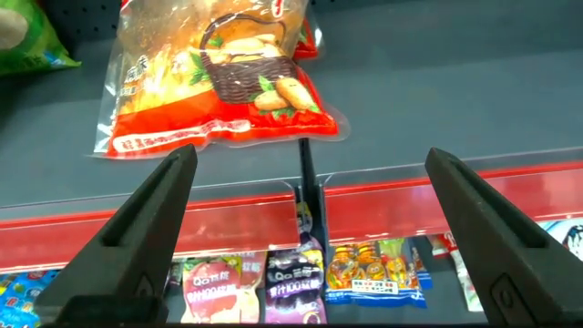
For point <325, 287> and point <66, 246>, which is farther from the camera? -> point <325, 287>
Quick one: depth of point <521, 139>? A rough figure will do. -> 20 cm
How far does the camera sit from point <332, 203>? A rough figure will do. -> 20 cm
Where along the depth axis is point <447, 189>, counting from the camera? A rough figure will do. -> 11 cm
